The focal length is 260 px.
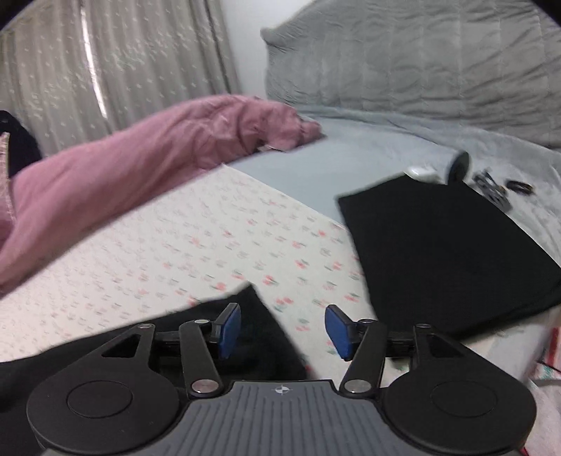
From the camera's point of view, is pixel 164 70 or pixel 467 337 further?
pixel 164 70

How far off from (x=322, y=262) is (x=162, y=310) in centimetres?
20.5

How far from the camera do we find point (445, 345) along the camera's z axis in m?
0.07

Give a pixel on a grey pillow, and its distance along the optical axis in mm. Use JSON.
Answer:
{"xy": [420, 63], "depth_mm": 561}

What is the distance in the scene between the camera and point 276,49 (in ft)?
4.11

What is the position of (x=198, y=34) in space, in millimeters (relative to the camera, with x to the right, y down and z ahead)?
(-794, -1941, 1692)

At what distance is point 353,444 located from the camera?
0.04 metres

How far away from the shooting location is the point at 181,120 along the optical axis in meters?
0.70

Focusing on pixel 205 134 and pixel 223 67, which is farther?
pixel 223 67

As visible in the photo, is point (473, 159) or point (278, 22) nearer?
point (473, 159)

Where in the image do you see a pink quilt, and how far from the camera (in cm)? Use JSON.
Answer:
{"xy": [122, 168], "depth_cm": 59.4}

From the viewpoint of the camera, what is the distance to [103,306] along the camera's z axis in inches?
12.43

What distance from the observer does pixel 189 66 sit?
182.7cm

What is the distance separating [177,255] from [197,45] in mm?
2381

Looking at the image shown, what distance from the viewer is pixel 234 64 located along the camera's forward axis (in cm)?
198.9

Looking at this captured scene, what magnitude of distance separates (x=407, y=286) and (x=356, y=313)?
0.06 metres

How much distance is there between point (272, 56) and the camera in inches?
51.82

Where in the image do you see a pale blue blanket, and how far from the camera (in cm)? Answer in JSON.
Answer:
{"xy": [368, 147], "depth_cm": 63.3}

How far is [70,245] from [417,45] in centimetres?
120.4

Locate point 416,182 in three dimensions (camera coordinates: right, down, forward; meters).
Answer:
(0.216, -0.103, 0.379)
